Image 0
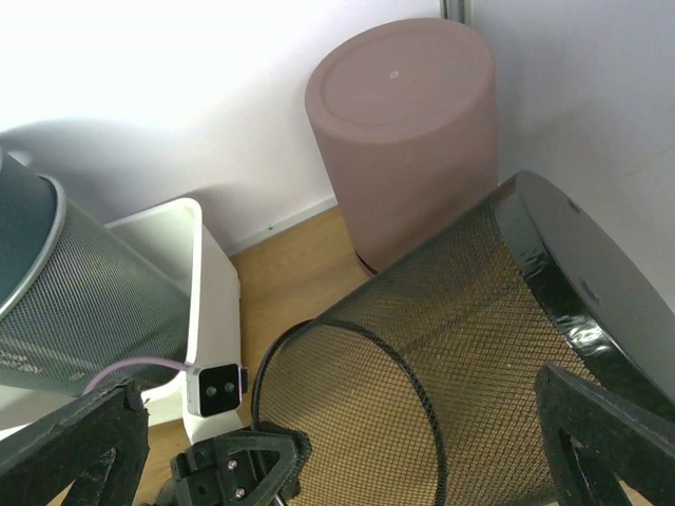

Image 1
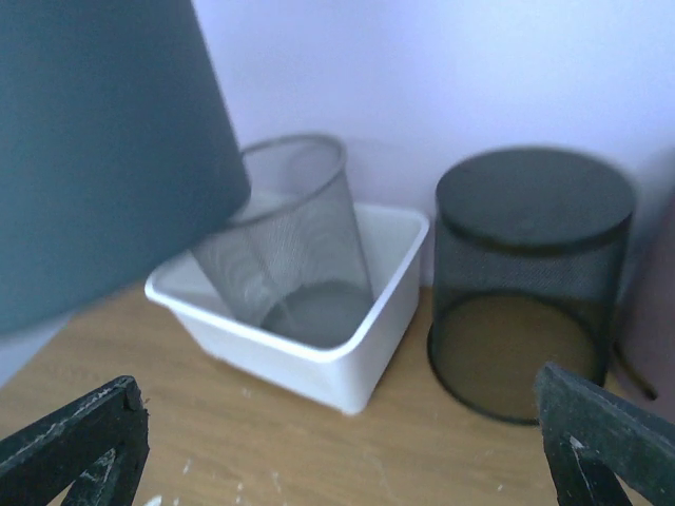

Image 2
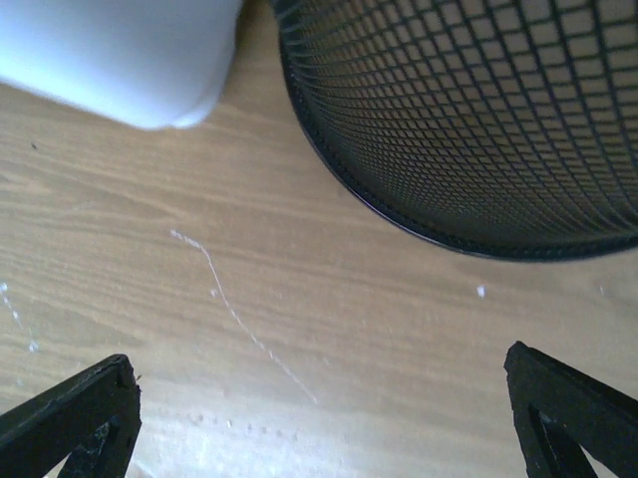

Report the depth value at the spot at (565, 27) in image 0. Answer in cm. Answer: 38.8
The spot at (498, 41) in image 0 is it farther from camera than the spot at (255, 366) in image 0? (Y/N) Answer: N
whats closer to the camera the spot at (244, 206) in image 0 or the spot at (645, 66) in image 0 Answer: spot at (645, 66) in image 0
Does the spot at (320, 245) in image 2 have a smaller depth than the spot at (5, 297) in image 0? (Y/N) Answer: Y
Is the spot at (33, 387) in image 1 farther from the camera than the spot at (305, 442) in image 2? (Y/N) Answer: Y
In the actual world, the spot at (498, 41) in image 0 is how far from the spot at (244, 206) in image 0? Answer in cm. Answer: 43.8
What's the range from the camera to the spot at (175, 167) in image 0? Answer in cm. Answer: 59.2
